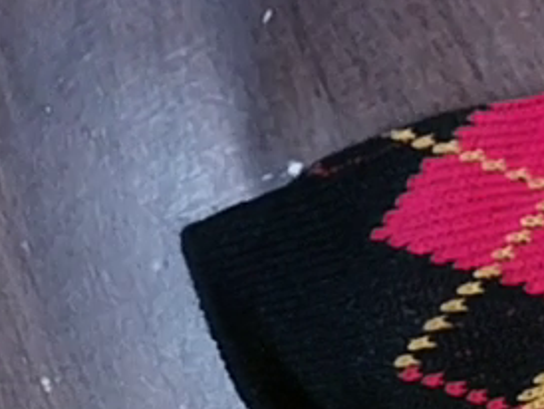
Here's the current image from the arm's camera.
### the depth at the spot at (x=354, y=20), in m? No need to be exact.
Approximately 0.11 m.

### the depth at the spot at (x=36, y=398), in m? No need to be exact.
Approximately 0.13 m.

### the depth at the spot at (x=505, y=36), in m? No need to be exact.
Approximately 0.10 m.

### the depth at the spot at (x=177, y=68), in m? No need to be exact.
Approximately 0.12 m.

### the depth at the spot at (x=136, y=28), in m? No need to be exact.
Approximately 0.13 m.

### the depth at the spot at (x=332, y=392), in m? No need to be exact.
Approximately 0.10 m.

